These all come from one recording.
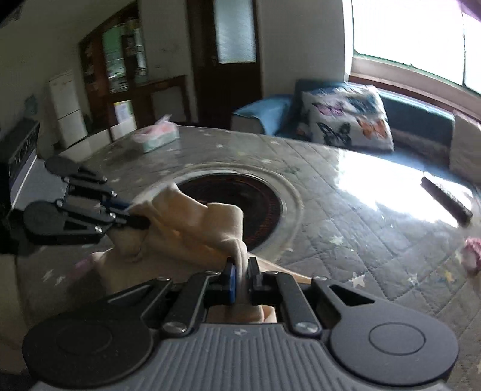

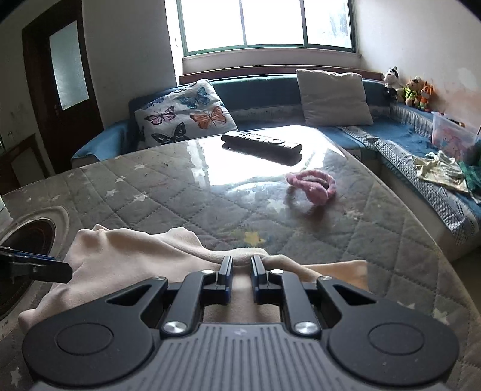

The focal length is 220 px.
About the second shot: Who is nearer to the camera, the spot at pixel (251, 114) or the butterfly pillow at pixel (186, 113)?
butterfly pillow at pixel (186, 113)
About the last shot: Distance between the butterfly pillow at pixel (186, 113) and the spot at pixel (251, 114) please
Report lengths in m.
0.55
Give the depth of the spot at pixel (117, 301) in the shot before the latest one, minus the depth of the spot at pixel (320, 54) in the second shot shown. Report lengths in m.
-1.94
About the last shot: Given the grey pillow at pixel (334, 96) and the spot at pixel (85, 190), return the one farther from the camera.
grey pillow at pixel (334, 96)
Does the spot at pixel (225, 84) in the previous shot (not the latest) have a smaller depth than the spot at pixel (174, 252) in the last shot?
No.
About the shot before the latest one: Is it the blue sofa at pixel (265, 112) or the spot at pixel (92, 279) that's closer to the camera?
spot at pixel (92, 279)
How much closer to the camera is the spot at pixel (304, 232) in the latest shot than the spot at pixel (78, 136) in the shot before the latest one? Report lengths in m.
3.05
